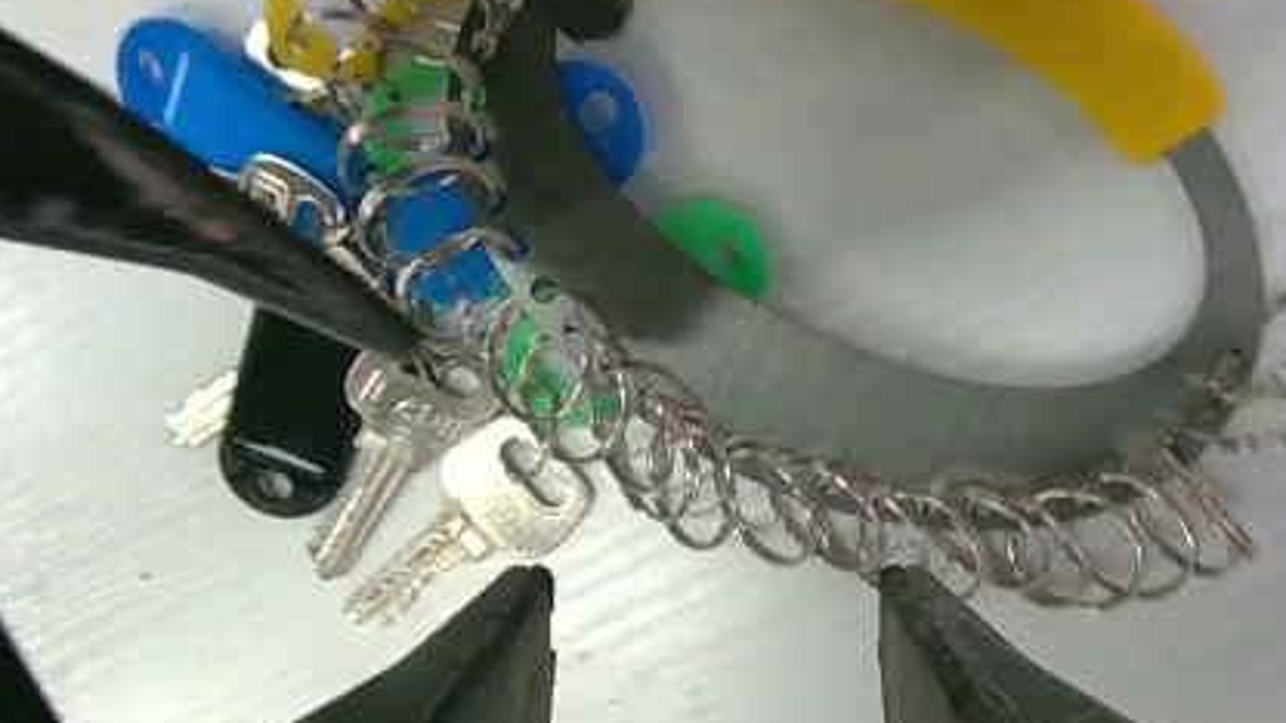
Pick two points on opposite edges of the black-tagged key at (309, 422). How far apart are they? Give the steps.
Physical size ≈ 2.2 cm
Opposite edges: (232, 403), (358, 435)
Size in the image = sqrt((358 - 232)^2 + (435 - 403)^2) = 130 px
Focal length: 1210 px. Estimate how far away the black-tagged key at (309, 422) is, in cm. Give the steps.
Distance = focal length * physical size / size in the image = 1210 * 2.2 / 130 = 20.5 cm
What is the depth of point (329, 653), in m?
0.22
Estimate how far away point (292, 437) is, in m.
0.21
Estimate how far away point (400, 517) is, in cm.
21.5
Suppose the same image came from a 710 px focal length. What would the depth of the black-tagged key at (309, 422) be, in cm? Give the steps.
Distance = focal length * physical size / size in the image = 710 * 2.2 / 130 = 12.0 cm
